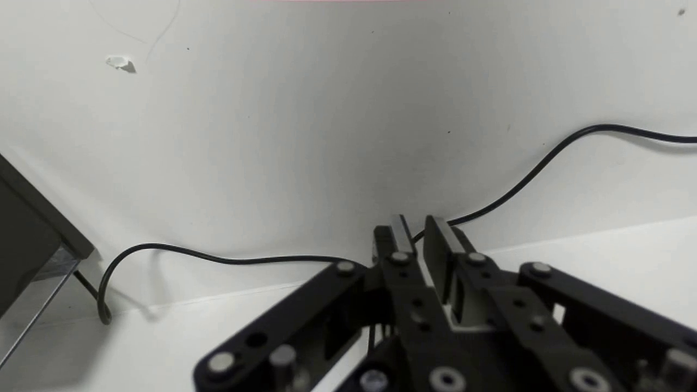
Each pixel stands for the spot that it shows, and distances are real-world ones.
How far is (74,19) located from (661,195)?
630 millimetres

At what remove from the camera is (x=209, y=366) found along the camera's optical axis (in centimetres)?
7.9

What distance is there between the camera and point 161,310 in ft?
1.92

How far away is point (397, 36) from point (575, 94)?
184mm

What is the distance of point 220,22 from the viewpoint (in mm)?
325

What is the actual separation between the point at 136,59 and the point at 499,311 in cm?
37.7

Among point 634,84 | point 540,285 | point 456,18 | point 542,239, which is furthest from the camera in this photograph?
point 542,239

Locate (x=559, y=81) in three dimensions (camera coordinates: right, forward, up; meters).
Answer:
(0.204, 0.351, 0.107)

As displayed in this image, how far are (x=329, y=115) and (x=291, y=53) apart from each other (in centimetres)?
7.0

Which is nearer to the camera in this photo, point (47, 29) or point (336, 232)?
point (47, 29)

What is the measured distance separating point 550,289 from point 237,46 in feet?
1.05

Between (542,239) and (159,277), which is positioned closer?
(542,239)

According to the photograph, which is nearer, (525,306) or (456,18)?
(525,306)

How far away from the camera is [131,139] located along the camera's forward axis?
0.40 m

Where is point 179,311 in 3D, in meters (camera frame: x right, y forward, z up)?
(-0.251, 0.574, -0.179)

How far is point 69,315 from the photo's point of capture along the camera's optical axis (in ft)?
2.03

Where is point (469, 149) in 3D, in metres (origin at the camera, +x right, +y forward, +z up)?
(0.135, 0.399, 0.049)

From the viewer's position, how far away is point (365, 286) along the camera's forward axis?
119mm

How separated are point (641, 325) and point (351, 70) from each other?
30.4 cm

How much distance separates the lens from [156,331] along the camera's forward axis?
561mm

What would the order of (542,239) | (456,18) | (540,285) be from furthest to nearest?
(542,239) → (456,18) → (540,285)

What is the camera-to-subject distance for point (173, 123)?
38.9 cm

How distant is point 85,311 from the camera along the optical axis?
1.999 ft
